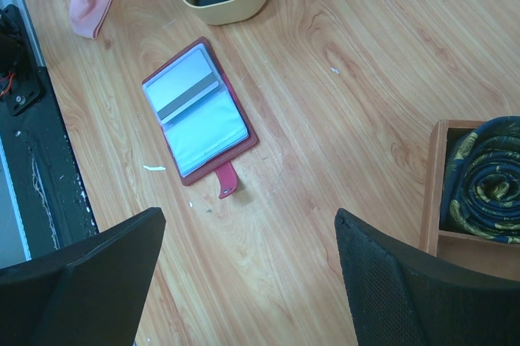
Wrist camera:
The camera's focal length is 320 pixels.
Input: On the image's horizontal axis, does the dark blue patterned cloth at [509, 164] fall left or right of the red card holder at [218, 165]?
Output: right
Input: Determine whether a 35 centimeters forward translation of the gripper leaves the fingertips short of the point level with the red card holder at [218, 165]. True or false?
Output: False.
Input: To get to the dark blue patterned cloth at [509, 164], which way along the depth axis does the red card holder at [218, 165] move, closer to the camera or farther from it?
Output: closer
